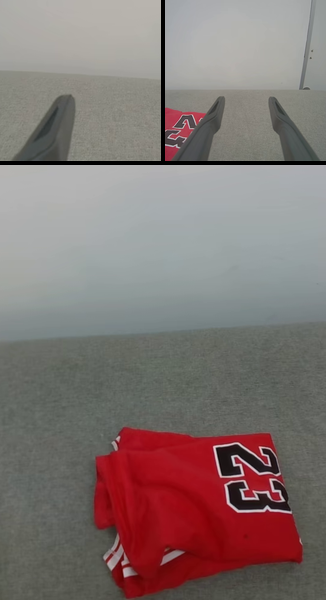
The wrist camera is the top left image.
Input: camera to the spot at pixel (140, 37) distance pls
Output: 60.0 centimeters.
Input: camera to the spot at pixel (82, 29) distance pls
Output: 60.9 centimeters.
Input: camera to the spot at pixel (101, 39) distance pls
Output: 61.4 centimeters.
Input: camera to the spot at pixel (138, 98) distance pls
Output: 39.1 centimeters.
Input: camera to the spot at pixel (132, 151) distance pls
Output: 29.4 centimeters.
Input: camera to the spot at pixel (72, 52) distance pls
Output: 64.1 centimeters.
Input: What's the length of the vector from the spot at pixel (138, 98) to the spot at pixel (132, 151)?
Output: 11.2 centimeters.
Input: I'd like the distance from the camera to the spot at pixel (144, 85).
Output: 42.6 centimeters.
